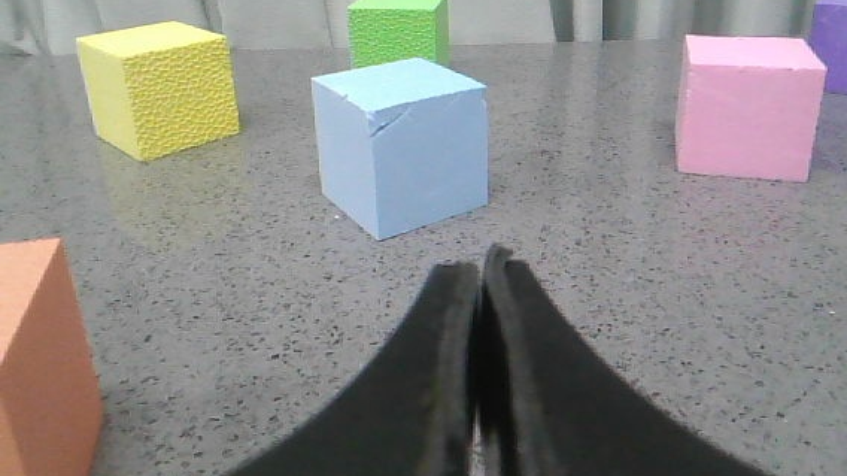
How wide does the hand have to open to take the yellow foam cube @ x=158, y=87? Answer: 8.5 centimetres
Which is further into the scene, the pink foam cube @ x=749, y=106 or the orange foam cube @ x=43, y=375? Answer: the pink foam cube
